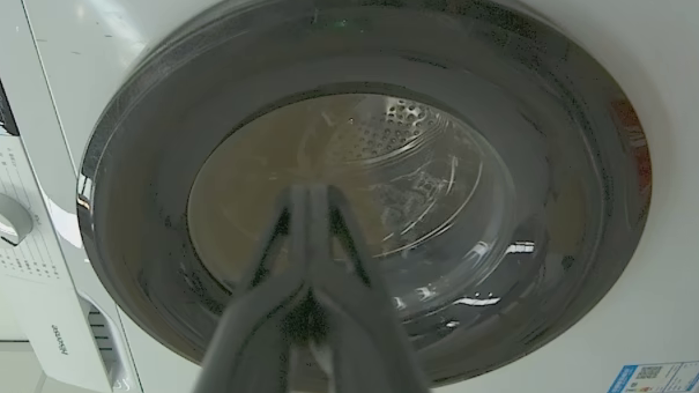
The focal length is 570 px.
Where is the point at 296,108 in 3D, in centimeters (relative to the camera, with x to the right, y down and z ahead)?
(-4.8, -8.0, 50.4)

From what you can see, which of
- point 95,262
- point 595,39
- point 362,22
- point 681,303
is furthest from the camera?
point 681,303

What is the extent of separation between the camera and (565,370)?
2.370 feet

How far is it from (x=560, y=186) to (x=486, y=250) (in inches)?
4.80

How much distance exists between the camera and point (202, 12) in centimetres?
40.5

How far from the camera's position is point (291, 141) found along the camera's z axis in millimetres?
542

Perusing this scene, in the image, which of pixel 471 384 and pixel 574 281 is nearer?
pixel 574 281

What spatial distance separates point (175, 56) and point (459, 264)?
15.30 inches

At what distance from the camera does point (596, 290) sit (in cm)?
57.5

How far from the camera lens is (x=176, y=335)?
1.951 feet

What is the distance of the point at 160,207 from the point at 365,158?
20.7 cm

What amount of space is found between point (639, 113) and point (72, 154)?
48.5 cm

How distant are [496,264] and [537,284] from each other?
0.043 meters

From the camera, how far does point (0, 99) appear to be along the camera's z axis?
44.8cm

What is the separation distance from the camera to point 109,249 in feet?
1.651

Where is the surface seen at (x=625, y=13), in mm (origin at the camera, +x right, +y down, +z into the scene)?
(202, -135, 426)

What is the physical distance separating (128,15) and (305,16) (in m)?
0.141

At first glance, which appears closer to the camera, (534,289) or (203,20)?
(203,20)

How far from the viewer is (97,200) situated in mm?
461

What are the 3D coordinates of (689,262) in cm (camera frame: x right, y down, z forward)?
(34.7, 6.7, 61.0)

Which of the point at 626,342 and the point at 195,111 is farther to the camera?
the point at 626,342

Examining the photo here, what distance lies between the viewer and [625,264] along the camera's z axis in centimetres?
54.9

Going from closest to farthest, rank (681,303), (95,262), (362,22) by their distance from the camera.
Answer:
(362,22)
(95,262)
(681,303)
